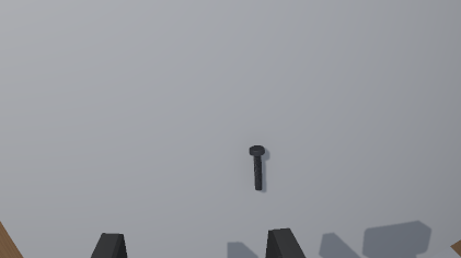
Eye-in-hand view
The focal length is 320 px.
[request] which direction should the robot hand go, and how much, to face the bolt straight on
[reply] 47 millimeters to the right; 5 millimeters up
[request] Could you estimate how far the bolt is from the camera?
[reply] about 228 millimeters
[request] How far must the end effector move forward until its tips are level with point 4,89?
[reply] about 96 millimeters
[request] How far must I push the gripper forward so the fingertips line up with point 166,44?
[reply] about 96 millimeters
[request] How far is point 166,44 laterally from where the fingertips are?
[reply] 18 millimeters to the left
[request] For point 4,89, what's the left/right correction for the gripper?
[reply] 146 millimeters to the left
